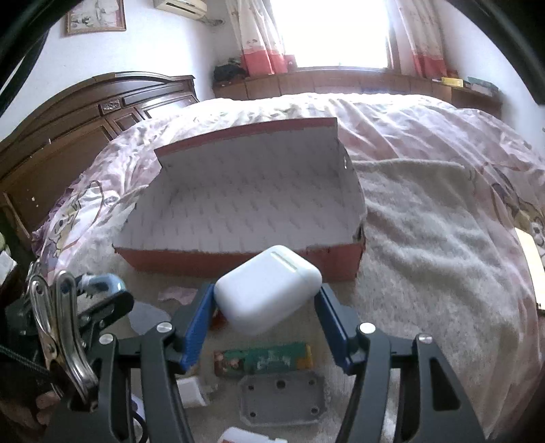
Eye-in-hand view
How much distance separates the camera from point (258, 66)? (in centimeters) 183.7 cm.
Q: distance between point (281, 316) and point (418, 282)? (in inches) 5.8 in.
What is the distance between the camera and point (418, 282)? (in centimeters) 15.1 cm.
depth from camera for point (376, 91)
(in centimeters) 159.9 cm.
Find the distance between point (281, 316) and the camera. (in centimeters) 9.5 cm.
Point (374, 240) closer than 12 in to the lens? Yes.
